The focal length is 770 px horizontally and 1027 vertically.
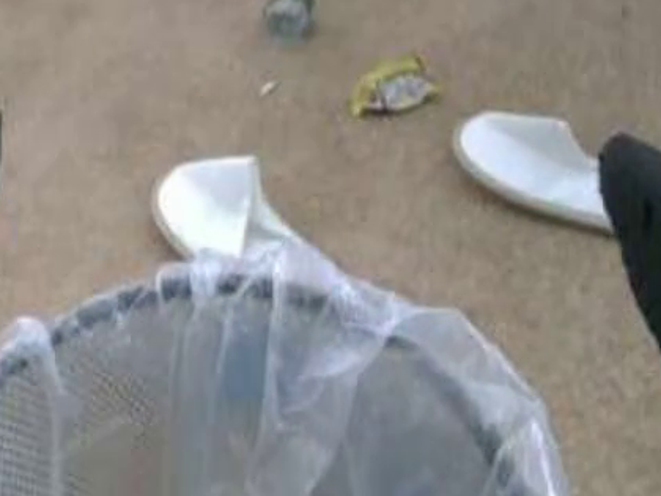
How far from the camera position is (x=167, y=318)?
34.0 centimetres

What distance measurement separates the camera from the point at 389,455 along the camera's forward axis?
11.98 inches

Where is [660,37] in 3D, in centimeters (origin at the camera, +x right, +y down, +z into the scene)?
(42.6, -20.9, 103.0)

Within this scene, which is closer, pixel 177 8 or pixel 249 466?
pixel 249 466

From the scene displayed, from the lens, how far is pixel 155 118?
37.10 inches

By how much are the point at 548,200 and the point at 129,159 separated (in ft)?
1.52

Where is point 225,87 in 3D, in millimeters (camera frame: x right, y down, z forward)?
(-138, -159, 984)

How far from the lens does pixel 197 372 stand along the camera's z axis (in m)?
0.34

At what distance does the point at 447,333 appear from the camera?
302mm

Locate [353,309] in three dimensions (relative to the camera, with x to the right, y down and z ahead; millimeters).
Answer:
(8, 18, 314)

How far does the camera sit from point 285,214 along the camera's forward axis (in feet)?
2.64

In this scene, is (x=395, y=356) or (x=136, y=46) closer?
(x=395, y=356)

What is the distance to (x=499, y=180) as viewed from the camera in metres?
0.80

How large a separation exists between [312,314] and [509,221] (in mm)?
503

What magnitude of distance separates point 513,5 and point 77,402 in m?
0.92

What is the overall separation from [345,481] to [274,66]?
75.0cm

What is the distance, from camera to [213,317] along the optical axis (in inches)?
13.40

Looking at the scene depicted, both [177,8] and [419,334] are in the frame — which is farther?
[177,8]

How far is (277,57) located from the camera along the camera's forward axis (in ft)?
3.38

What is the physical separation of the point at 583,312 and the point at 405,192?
0.673 feet

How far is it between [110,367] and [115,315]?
0.059 feet
